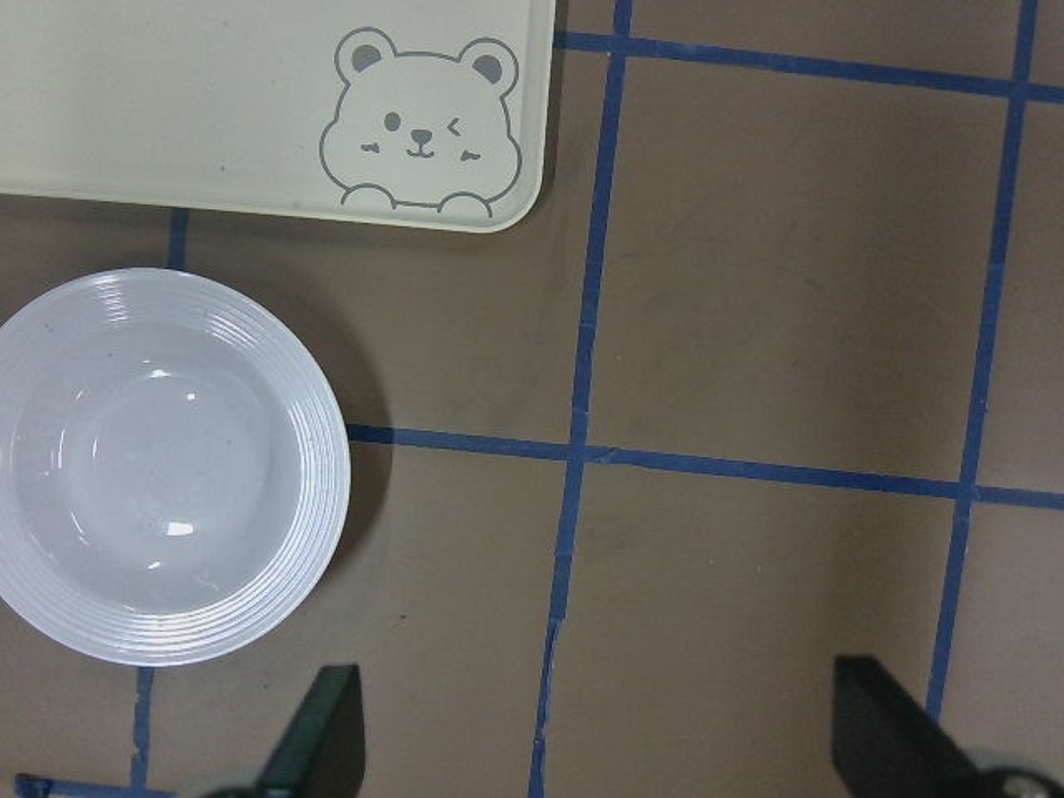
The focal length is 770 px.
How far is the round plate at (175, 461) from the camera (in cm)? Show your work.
Physical size ≈ 22.1 cm
Edge pixels: (175, 273), (175, 664)
Size in pixels = 664 - 273 = 391 px
Distance = focal length * physical size / size in pixels = 770 * 22.1 / 391 = 43.5 cm
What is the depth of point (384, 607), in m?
0.471
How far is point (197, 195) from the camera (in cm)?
44.8
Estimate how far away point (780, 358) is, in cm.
46.1
